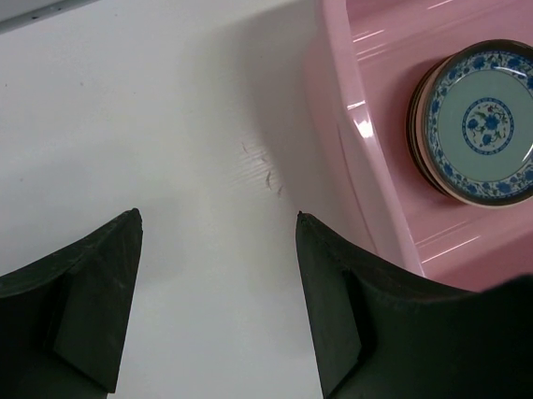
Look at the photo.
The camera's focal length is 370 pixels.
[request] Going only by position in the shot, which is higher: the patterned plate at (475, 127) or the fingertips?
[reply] the patterned plate at (475, 127)
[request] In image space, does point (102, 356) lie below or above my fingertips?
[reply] below
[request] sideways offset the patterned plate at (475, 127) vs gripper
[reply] right: 22.8 centimetres
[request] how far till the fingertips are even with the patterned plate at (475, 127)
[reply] 16.6 centimetres
